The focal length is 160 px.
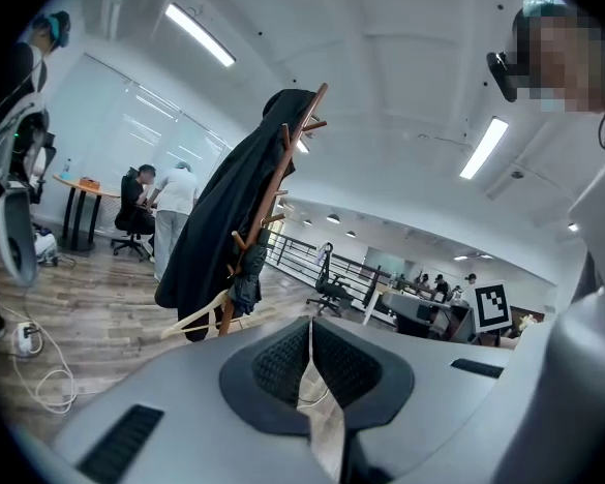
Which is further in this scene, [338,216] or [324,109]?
[338,216]

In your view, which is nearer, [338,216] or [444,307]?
[444,307]

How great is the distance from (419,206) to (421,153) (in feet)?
3.814

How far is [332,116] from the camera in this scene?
284.1cm

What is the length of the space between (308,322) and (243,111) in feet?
13.588

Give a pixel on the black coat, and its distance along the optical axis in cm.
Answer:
(222,214), 48.1 cm

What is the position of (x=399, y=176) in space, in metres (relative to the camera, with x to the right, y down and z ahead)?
(2.338, -1.613, 3.238)

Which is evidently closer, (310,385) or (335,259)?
(310,385)

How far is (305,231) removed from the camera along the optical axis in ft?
17.816

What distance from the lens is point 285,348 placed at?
78 mm

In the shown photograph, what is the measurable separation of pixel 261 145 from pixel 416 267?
491.7 cm

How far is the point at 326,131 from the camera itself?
3289 millimetres

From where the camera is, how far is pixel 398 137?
2.516m

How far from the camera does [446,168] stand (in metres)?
2.399

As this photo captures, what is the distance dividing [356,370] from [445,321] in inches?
7.87

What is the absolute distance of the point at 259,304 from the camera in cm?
210.0

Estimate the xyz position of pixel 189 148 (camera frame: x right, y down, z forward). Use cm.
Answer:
(-212.4, -175.1, 234.1)

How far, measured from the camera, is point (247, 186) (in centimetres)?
51.7
